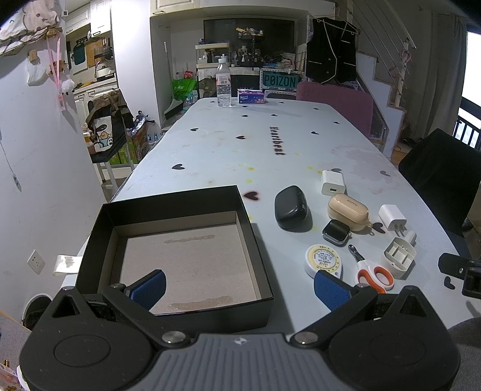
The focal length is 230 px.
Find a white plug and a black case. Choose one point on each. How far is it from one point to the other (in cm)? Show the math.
White plug: at (391, 217), depth ≈ 32.0 cm
Black case: at (290, 206), depth ≈ 32.5 cm
Difference in the image plane ≈ 18.4 cm
Depth difference = 32.5 − 32.0 = 0.5 cm
Total distance = √(difference in the image plane² + depth difference²) = √(18.4² + 0.5²) = 18.4 cm
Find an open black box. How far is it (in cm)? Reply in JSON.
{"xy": [180, 210], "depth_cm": 31.2}
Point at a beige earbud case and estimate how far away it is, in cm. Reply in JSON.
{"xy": [348, 208], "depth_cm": 32.1}
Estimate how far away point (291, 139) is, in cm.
61.3
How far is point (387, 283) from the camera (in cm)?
25.3
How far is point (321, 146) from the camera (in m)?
0.584
